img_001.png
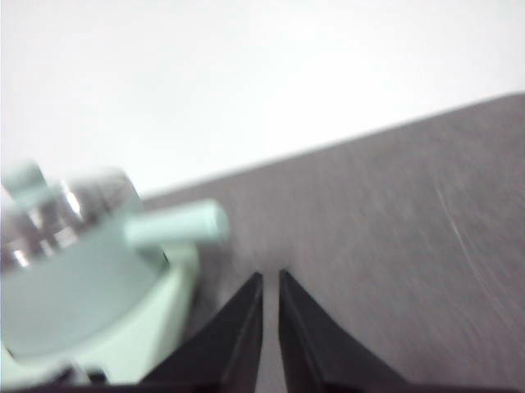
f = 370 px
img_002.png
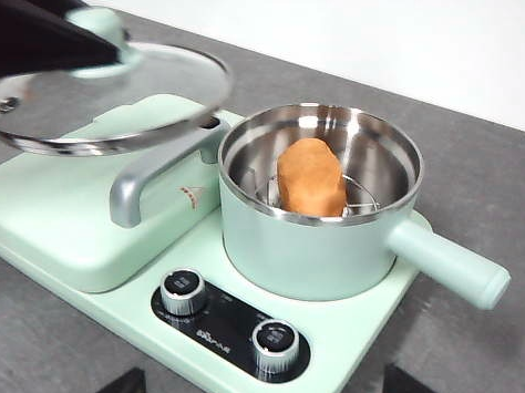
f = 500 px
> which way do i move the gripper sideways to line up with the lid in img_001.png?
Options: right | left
left
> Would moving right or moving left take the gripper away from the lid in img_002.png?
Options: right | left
right
